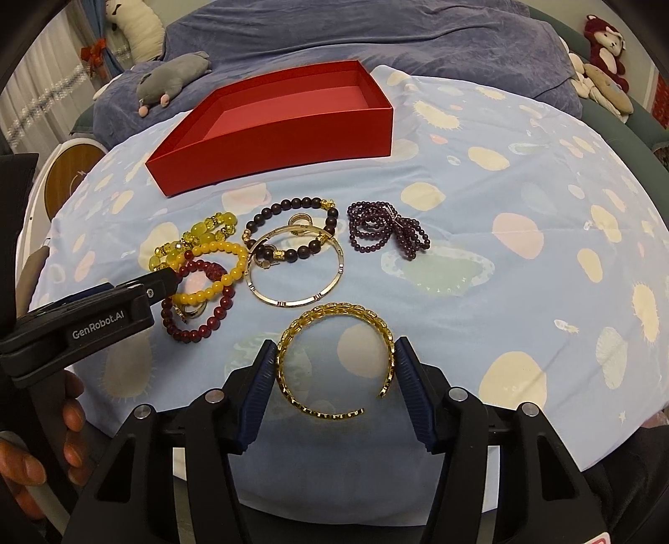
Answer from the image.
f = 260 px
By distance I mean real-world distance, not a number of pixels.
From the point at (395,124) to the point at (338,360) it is 243 mm.
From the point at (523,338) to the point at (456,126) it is 248 mm.
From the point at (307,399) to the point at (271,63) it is 1099 mm.
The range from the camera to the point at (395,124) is 237 mm.
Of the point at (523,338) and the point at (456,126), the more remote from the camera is the point at (456,126).
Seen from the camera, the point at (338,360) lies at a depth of 129 mm.
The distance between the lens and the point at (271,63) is 712 mm.
